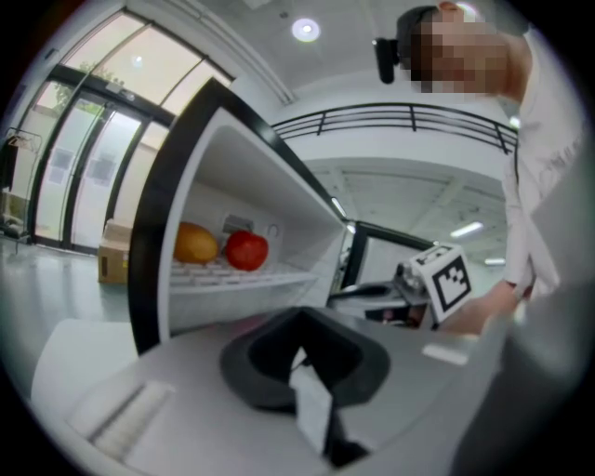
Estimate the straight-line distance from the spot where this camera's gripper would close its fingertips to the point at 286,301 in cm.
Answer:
36.3

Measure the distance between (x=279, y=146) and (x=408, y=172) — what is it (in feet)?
8.520

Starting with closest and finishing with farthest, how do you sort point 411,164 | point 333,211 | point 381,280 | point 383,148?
point 333,211, point 381,280, point 411,164, point 383,148

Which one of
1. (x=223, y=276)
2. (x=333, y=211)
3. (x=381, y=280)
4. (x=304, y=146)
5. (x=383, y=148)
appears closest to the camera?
(x=223, y=276)

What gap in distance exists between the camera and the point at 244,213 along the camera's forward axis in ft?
1.147

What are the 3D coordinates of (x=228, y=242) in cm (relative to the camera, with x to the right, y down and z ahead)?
(-12.3, 0.7, 23.0)

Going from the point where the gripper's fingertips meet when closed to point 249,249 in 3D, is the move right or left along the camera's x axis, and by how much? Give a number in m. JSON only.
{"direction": "left", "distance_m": 0.091}

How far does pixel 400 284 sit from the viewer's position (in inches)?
6.97

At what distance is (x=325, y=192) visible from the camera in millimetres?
244

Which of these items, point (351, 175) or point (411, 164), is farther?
point (351, 175)

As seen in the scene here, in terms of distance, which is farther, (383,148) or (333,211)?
(383,148)

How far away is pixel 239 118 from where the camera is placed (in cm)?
9.2

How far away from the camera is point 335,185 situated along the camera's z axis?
2964mm

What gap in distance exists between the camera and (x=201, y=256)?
0.607 ft

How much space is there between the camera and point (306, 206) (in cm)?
27.1

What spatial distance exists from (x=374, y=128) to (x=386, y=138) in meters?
0.407

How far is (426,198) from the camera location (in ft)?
7.005

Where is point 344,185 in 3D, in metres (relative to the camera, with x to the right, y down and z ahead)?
(0.940, -1.075, 2.688)

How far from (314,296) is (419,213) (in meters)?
3.766

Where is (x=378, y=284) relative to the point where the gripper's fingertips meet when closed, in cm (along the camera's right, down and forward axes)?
(11.6, 1.9, 8.4)

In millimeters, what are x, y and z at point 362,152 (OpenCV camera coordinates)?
(824, -1115, 1556)

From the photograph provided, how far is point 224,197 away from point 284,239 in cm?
24.4

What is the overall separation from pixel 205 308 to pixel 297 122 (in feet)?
11.291

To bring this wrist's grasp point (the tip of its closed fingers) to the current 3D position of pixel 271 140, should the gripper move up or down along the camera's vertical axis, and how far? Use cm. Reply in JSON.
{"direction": "up", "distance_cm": 15.2}

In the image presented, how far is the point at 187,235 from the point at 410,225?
16.061ft

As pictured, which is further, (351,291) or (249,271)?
(249,271)

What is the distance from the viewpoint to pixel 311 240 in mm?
426
